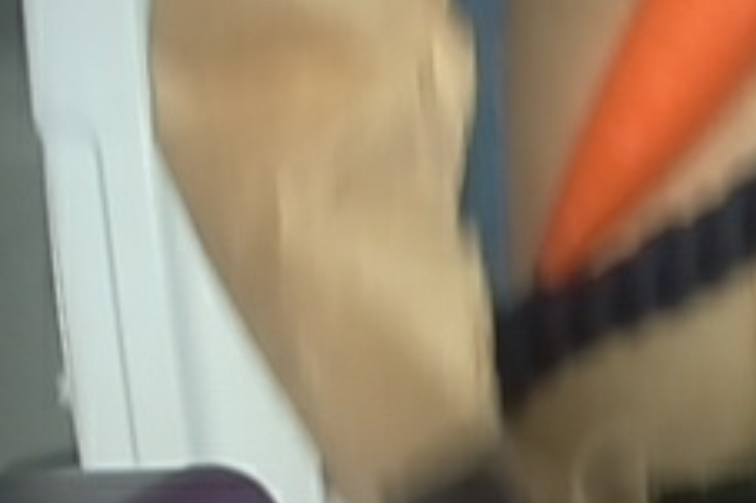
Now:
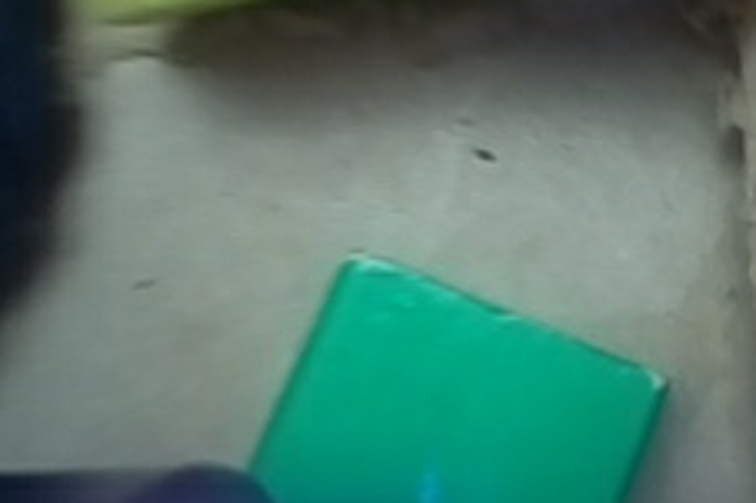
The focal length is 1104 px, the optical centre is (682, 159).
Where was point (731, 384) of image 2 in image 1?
out of view
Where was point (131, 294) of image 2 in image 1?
out of view
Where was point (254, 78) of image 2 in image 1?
out of view
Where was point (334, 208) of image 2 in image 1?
out of view
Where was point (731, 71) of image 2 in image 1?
out of view
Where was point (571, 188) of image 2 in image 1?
out of view
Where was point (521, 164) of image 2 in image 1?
out of view
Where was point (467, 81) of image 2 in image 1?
out of view
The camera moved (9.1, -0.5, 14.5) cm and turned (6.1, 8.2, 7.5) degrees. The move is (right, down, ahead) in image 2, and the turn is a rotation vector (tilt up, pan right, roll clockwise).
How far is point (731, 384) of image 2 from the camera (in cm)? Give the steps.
Same point in image 1: out of view, so can't triangulate
Depth ≈ 10.3 cm
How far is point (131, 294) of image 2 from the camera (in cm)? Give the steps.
Same point in image 1: out of view, so can't triangulate
Depth ≈ 9.8 cm
